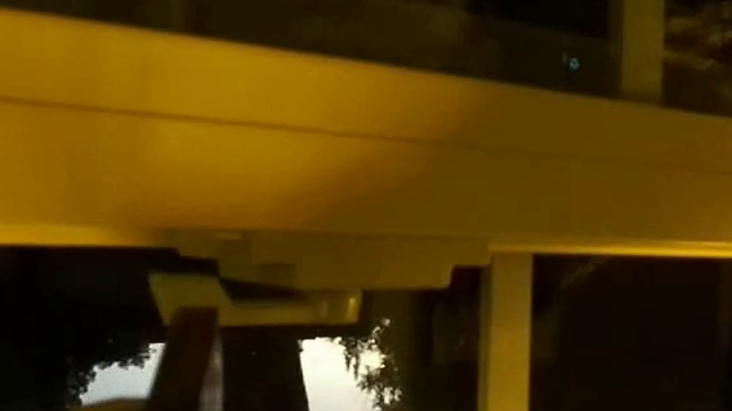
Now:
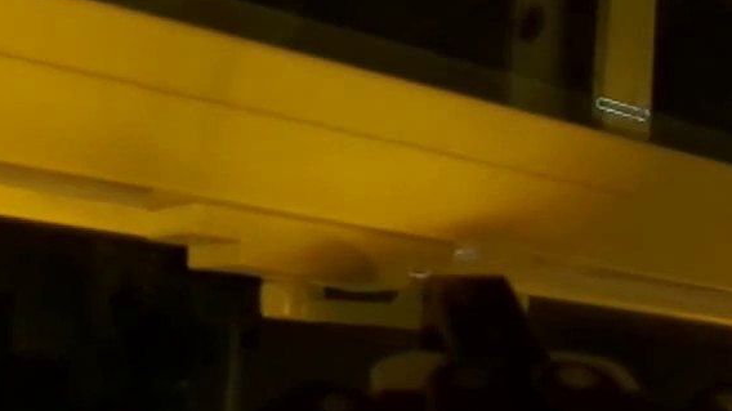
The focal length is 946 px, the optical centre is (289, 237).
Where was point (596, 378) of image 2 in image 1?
on the gripper
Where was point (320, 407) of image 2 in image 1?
on the gripper
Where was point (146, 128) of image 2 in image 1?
[193, 165]
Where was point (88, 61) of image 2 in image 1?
[129, 100]
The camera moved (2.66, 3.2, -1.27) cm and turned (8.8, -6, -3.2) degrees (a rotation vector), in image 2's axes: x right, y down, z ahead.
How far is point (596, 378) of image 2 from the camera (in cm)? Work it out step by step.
Same point in image 1: it moves with the camera, so can't triangulate
Estimated depth ≈ 12.8 cm
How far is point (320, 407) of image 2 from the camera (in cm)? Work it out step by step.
Same point in image 1: it moves with the camera, so can't triangulate
Estimated depth ≈ 11.8 cm
